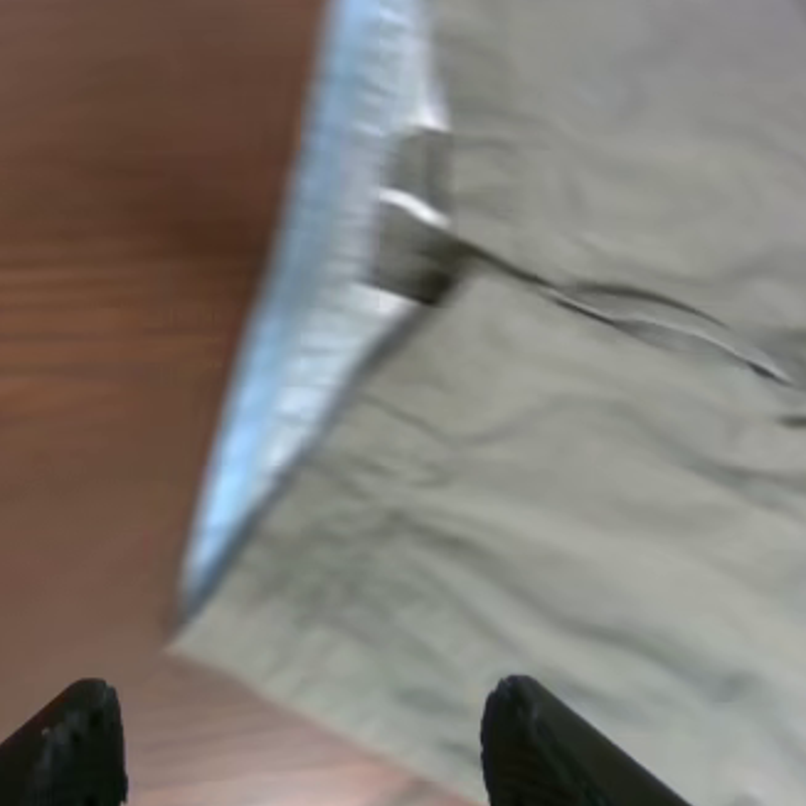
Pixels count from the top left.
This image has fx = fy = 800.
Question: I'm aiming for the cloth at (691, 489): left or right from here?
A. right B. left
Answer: A. right

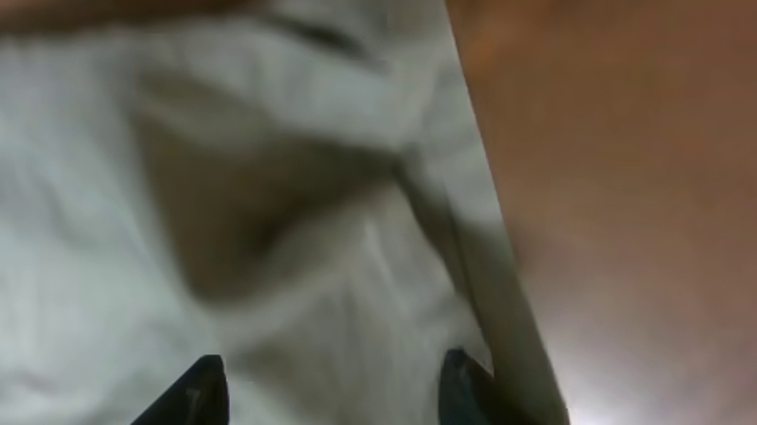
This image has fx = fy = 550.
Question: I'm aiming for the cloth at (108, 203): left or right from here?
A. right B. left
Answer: B. left

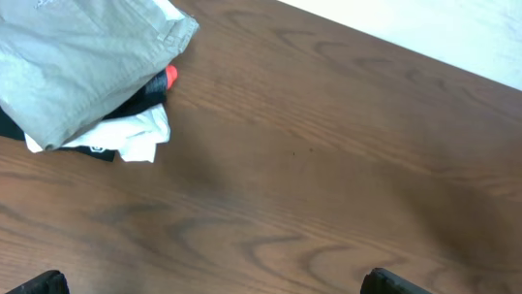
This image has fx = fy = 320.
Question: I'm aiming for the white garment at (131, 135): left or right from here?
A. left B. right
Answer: A. left

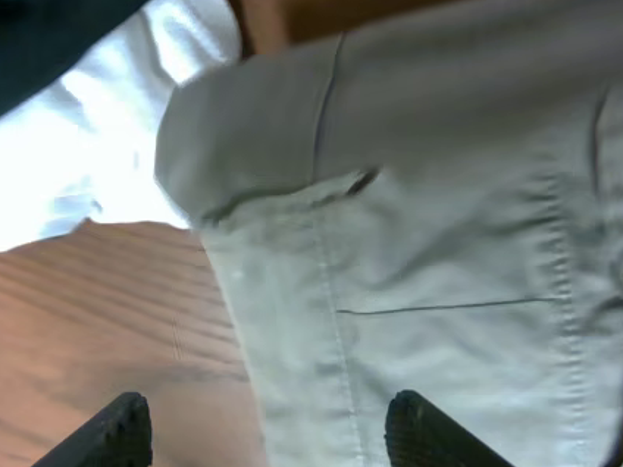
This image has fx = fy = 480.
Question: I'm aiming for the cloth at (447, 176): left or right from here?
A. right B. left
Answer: A. right

